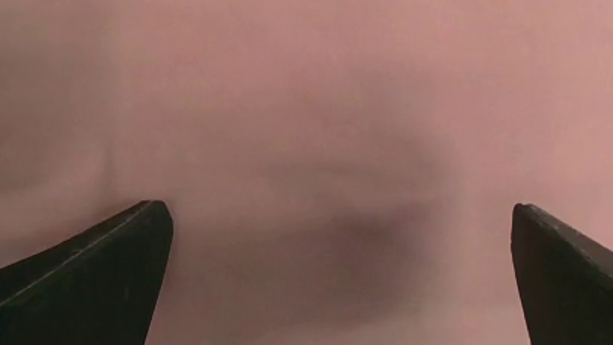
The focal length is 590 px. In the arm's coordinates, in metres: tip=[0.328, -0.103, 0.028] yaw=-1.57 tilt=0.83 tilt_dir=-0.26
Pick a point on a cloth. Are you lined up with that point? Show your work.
Cloth: at (342, 5)
Where the gripper would land if lowered vertically: (321, 202)
Gap right in the image ≈ 0.005 m
Gap up in the image ≈ 0.055 m
Image right, in the arm's axes = (cos(yaw), sin(yaw)) = (cos(-1.57), sin(-1.57)) = (0.001, -1.000)
Image up, in the arm's axes = (-sin(yaw), cos(yaw)) = (1.000, 0.001)
Move = gap right × image right + gap up × image up = 0.005 × (0.001, -1.000) + 0.055 × (1.000, 0.001) = (0.055, -0.005) m
New position = tip + move = (0.328, -0.103) + (0.055, -0.005) = (0.383, -0.108) m
Distance to move = √(0.055² + (-0.005)²) = 0.055 m
Lined up (within 0.02 m)? 0.055 ≥ 0.02, so no
